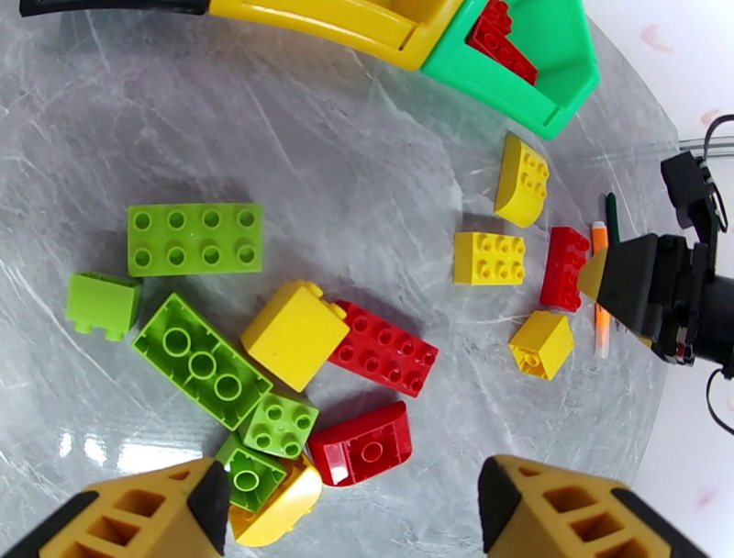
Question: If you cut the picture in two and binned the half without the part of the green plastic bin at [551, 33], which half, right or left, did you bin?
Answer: Left

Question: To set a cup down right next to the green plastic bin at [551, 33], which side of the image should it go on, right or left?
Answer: Right

